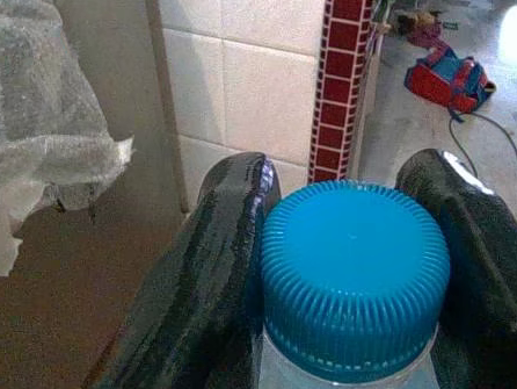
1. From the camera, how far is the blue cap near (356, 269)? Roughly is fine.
Around 7 cm.
